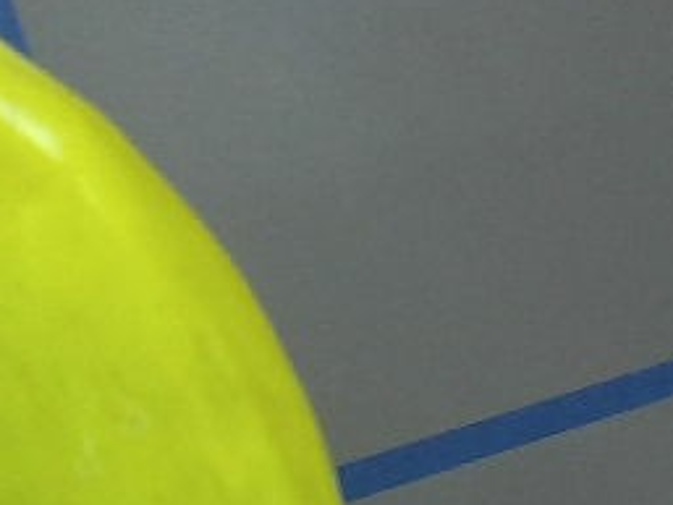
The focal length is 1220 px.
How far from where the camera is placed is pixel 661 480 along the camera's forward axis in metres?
0.36

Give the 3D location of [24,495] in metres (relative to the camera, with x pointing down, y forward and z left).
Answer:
(0.024, 0.114, 0.030)

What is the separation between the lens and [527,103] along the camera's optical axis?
0.38 m

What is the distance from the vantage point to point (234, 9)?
0.36 metres

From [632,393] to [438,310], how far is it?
0.205ft

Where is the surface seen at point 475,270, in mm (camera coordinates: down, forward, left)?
(6, 360, -39)

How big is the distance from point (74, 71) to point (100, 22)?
0.02 metres

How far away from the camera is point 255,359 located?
124mm

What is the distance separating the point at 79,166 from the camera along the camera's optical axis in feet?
0.40

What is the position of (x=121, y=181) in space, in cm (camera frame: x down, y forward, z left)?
(-0.7, 12.5, 2.2)

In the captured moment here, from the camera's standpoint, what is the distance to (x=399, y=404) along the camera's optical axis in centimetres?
33.8

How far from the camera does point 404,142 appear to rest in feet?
1.20

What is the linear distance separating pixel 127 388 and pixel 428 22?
282 mm

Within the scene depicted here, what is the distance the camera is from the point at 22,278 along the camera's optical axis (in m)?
0.12

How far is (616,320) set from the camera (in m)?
0.37

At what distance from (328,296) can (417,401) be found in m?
0.04

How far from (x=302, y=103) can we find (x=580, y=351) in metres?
0.11
